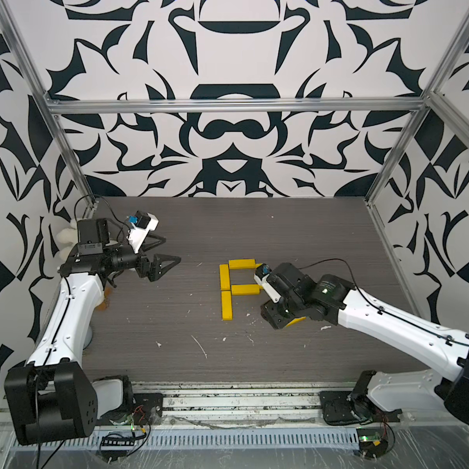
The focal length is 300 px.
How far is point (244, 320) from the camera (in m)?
0.909
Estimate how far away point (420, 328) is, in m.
0.462
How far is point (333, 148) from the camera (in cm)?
110.5
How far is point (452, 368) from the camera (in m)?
0.423
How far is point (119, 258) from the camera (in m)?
0.668
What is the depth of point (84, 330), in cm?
49.6
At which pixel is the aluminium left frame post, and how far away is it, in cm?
(8, 28), 76.1 cm
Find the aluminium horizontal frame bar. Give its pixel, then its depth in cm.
(114, 105), 94.4 cm
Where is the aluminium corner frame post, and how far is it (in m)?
(466, 32), 0.778 m
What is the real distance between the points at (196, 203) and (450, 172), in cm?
86.0
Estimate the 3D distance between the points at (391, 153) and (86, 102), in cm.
108.7
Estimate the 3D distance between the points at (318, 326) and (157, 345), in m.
0.483
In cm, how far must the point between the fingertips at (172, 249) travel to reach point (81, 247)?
22.0
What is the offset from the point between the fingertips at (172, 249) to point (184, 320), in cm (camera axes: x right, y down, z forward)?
1.4, 22.8, 14.7
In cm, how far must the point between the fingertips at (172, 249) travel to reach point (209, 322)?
28.9
